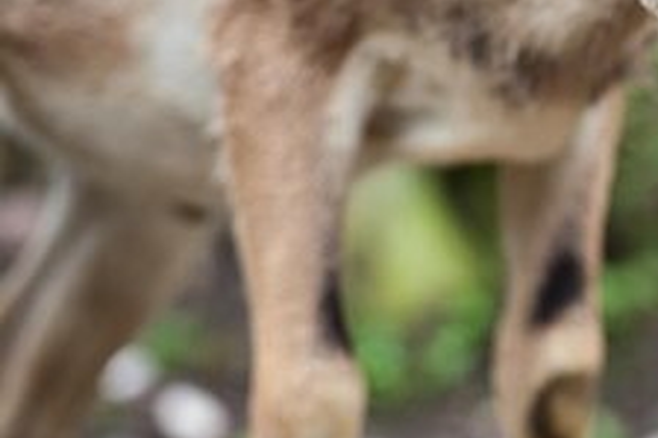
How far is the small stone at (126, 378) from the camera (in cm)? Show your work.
Opposite edges: (131, 343), (131, 403)
True size ≈ 23.3 cm
Size in the image = 403 − 343 = 60 px
Focal length ≈ 3100 px
Distance from the camera = focal length × true size / size in the image = 3100 × 23.3 / 60 = 1203.8 cm
